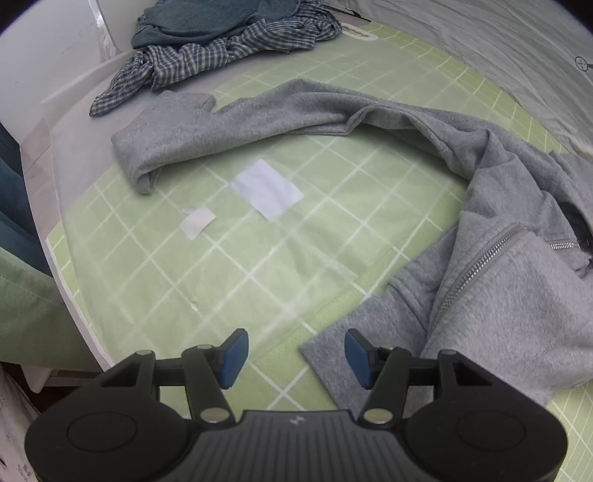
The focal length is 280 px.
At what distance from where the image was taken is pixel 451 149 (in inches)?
8.62

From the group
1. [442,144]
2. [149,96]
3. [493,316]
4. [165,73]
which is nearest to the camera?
[493,316]

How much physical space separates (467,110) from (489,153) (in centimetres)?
15.4

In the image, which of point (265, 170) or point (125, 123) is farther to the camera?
point (125, 123)

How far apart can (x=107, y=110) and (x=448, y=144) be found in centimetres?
43.6

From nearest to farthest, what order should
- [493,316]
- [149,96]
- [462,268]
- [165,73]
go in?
[493,316]
[462,268]
[165,73]
[149,96]

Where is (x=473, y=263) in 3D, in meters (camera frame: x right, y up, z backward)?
(0.114, 0.004, -0.152)

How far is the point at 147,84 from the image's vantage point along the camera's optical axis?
0.984ft

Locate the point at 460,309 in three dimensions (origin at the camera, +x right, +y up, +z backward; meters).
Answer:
(0.097, -0.023, -0.143)

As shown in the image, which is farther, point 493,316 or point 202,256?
point 202,256

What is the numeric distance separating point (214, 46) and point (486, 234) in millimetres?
415

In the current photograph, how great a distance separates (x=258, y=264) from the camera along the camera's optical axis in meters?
0.209

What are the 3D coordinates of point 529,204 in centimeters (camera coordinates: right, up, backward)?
(22.2, 6.3, -18.9)

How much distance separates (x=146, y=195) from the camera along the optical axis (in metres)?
0.231

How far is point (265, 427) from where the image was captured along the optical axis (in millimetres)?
57

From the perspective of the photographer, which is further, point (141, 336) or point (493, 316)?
point (141, 336)

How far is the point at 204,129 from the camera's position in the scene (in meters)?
0.221

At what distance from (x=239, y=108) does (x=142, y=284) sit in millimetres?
190

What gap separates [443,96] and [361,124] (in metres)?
0.168

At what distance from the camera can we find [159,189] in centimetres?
23.3

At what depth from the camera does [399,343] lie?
0.180 m

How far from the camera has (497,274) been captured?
0.141 meters

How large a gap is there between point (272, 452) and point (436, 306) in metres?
0.152
